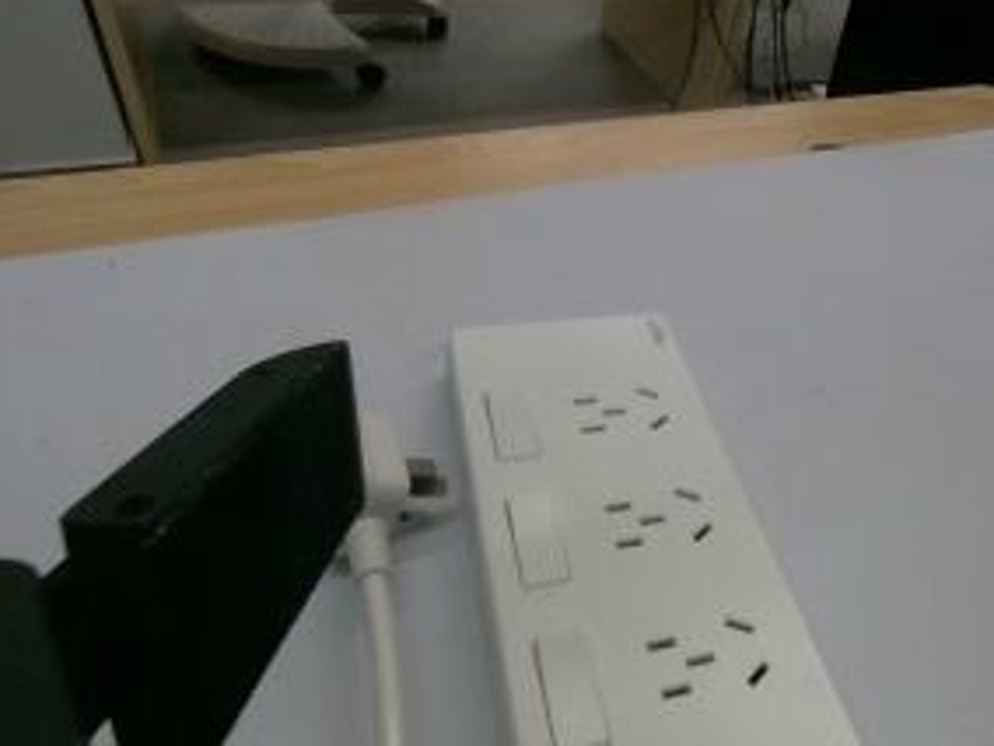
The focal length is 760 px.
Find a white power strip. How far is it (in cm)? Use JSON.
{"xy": [656, 653], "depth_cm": 20.1}
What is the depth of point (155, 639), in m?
0.06
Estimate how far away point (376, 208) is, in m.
0.40
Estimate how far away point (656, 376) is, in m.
0.28
